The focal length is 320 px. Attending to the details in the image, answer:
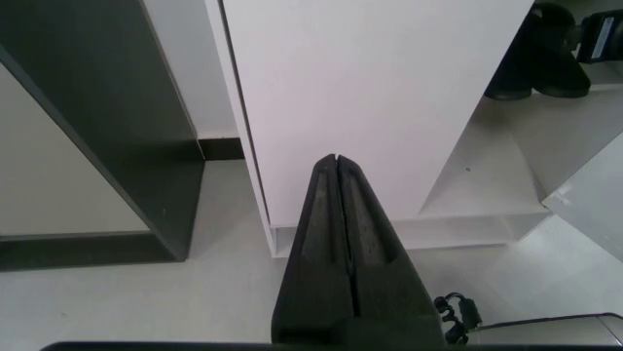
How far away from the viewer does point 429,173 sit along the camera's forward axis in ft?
1.300

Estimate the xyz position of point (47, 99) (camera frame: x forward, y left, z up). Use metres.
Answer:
(0.275, 0.231, 0.069)

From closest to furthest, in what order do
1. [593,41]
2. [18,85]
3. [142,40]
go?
[18,85]
[593,41]
[142,40]

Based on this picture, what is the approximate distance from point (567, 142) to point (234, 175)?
1.900 ft

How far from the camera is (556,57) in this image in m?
0.379

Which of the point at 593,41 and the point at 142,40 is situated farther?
the point at 142,40

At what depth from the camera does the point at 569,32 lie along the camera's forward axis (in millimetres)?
372

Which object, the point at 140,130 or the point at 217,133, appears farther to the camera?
the point at 217,133

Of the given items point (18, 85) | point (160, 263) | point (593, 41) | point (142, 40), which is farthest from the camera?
point (160, 263)

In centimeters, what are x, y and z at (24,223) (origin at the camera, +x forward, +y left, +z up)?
(43.1, 39.3, -6.1)

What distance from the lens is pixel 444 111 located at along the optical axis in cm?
31.5

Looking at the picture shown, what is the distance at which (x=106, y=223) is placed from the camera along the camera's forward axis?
0.444 m

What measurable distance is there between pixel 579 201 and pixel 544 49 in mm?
220

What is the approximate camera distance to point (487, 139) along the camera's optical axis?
57.2 cm

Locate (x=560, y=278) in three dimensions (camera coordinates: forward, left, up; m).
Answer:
(0.569, -0.446, -0.178)

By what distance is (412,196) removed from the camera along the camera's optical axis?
437 millimetres

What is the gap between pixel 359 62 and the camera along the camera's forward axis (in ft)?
0.863

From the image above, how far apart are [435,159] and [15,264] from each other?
0.700 m

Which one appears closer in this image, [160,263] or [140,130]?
[140,130]

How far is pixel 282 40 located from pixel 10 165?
330mm

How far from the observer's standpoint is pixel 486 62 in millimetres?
274

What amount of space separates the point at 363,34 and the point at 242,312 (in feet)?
1.512

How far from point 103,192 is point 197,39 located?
267 millimetres
